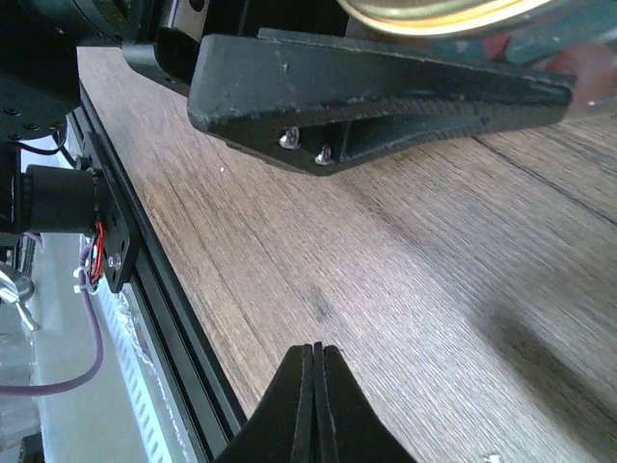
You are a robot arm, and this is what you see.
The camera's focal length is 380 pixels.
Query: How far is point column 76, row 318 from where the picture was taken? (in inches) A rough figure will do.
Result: 18 inches
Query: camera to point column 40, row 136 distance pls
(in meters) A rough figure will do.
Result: 0.20 meters
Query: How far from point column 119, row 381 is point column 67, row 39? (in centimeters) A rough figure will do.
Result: 30 centimeters
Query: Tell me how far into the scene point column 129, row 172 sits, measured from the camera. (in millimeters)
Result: 343 millimeters
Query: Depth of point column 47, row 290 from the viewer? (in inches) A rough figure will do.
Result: 24 inches
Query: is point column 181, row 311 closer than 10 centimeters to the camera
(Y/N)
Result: N
